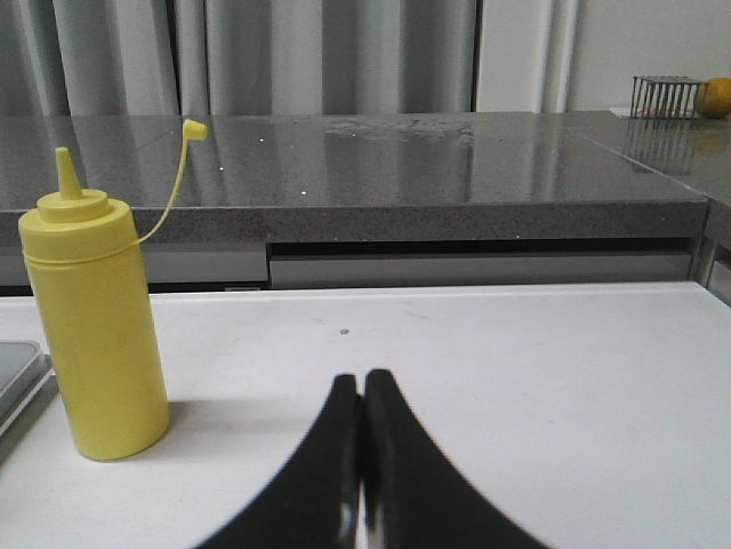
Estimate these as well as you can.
How much further away from here is pixel (404, 212) than pixel (97, 463)?
20.0 cm

For pixel (455, 219) and pixel (315, 469), whose distance to the camera is larger?
pixel (455, 219)

I'd like the distance from the camera to pixel (62, 236).
30.9 cm

What's the 3D distance pixel (455, 219) to pixel (97, 463)?
37.9 cm

Does the camera see pixel (185, 254) from a shorter distance than pixel (665, 32)?
yes

How far is pixel (185, 254) to pixel (404, 212)?
23.6 cm

